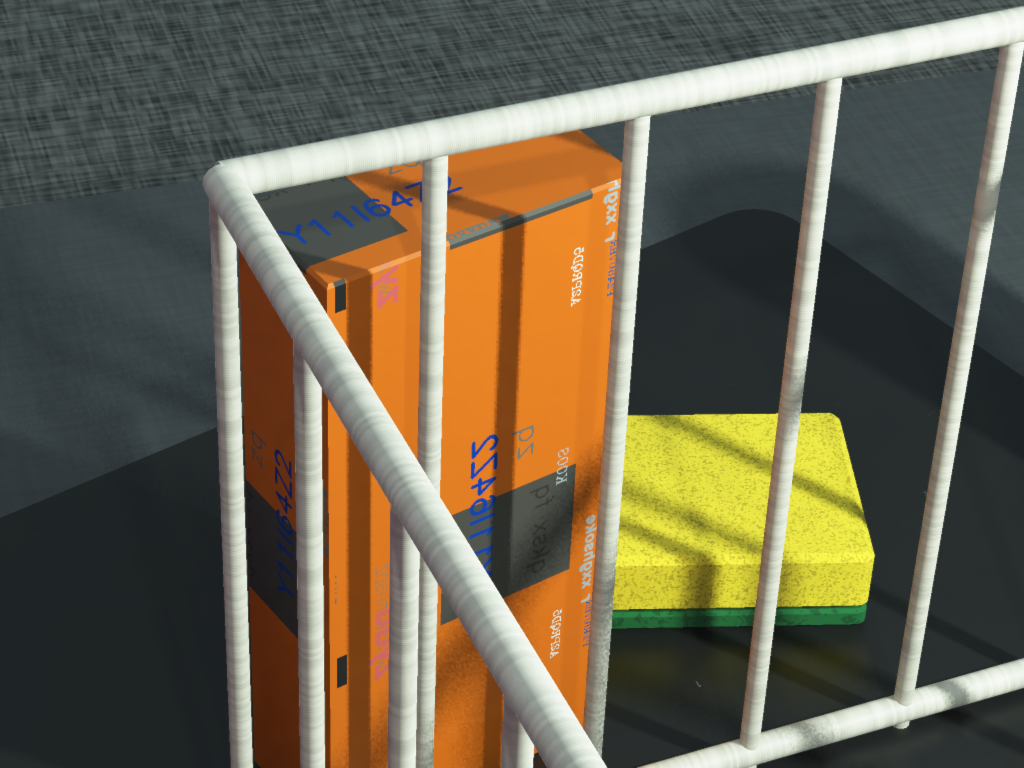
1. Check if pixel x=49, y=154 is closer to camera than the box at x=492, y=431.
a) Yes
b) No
b)
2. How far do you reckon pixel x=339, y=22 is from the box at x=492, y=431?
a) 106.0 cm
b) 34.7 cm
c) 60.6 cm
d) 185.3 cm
d)
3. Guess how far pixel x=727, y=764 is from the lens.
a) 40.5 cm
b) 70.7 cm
b)
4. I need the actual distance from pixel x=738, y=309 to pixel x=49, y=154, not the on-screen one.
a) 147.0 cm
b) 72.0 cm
a)
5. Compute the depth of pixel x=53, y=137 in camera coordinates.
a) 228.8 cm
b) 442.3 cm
a)
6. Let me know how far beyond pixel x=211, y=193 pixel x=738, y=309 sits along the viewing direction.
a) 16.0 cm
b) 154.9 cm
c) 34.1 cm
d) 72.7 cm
c)
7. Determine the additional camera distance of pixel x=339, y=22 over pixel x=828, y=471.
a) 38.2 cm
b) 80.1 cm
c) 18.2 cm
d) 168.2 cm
d)
